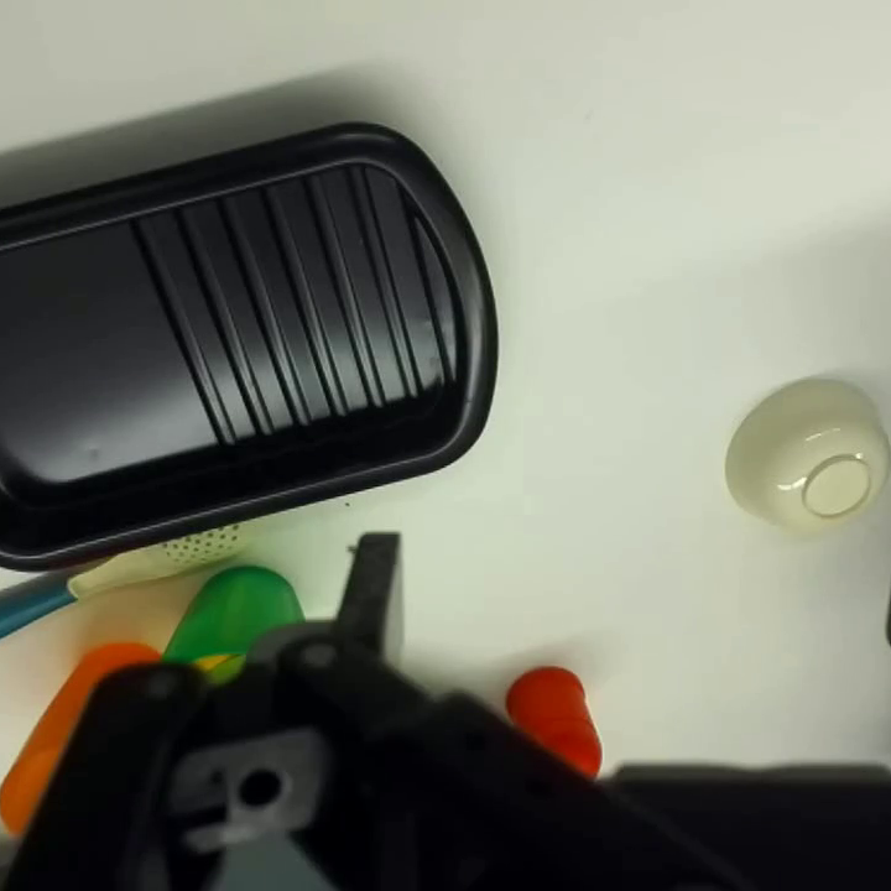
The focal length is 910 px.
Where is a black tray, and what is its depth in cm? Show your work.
Location: (167, 345)
Opposite edges: (124, 179), (211, 527)
Apparent size = sqrt((211 - 124)^2 + (527 - 179)^2) = 359 px
True size ≈ 15.2 cm
Distance = focal length * true size / apparent size = 910 * 15.2 / 359 = 38.5 cm
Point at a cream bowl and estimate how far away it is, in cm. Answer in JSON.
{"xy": [808, 454], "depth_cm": 43.0}
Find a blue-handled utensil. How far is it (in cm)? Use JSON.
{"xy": [99, 573], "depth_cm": 43.1}
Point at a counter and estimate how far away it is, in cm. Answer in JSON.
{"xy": [637, 186], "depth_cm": 38.9}
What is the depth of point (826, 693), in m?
0.557
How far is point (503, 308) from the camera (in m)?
0.406
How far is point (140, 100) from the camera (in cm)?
34.6
